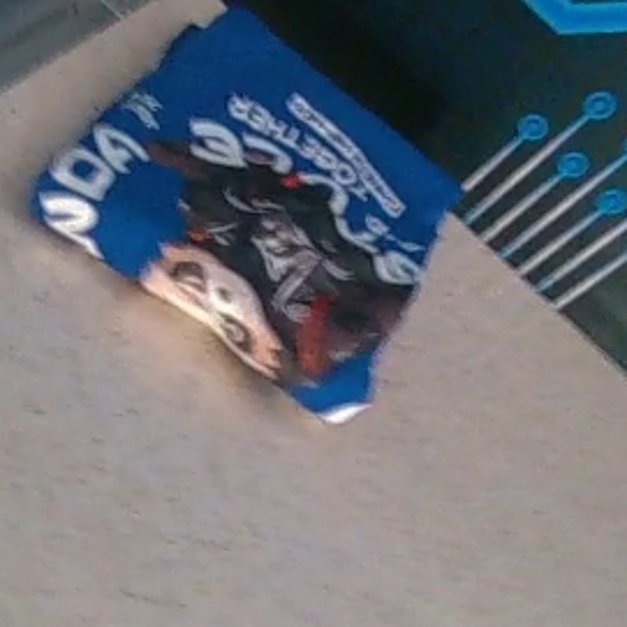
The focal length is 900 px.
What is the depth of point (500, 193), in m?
0.631
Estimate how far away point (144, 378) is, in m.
0.438
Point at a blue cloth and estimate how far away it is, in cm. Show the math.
Position in the image: (239, 186)
Edge pixels: (120, 100), (408, 302)
Span in the image = sqrt((408 - 120)^2 + (302 - 100)^2) = 352 px
Actual span ≈ 18.7 cm
Depth = focal length * actual span / span in the image = 900 * 18.7 / 352 = 47.8 cm
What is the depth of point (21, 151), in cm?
47.0
